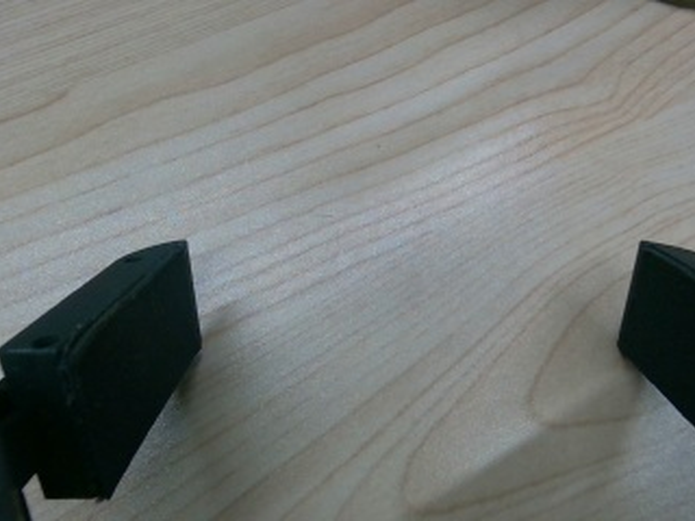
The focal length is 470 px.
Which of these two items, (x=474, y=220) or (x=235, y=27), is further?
(x=235, y=27)

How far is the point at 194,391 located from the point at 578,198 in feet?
0.39

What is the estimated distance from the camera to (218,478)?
0.11 meters

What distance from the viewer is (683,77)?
15.7 centimetres

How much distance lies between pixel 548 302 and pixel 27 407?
0.367ft

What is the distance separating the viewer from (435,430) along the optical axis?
0.11 metres

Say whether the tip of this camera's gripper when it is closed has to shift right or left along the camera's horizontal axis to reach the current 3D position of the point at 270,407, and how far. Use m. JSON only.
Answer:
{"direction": "left", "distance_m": 0.034}

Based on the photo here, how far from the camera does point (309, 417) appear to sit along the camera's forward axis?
0.11 metres

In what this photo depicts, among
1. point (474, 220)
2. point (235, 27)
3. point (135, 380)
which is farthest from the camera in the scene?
point (235, 27)

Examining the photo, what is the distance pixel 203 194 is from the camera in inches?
5.56

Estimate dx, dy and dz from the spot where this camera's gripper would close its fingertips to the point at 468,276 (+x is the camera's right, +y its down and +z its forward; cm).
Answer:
(1.8, -0.3, 1.4)

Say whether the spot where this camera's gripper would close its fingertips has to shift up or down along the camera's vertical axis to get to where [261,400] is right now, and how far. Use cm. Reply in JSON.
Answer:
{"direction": "down", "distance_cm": 2.6}

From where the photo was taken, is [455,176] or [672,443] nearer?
[672,443]

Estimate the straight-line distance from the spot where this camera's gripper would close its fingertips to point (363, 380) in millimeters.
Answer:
25

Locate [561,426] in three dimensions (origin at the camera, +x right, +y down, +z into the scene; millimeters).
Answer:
(51, 40, 110)

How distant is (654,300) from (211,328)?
10.1 centimetres

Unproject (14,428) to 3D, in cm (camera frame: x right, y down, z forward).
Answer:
(-4.3, 2.2, 6.2)

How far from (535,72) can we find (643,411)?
113 mm

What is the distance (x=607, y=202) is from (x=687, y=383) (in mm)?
72

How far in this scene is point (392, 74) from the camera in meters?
0.16

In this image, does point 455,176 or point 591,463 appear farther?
point 455,176

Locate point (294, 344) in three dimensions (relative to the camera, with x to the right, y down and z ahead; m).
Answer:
(-0.013, 0.021, 0.121)

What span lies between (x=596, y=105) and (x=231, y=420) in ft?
0.48

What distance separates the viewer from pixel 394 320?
0.12 meters

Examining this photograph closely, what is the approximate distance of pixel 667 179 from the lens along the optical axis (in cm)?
13.9

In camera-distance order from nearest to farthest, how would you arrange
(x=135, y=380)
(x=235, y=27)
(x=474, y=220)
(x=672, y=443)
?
1. (x=135, y=380)
2. (x=672, y=443)
3. (x=474, y=220)
4. (x=235, y=27)

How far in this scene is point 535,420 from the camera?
0.363 feet
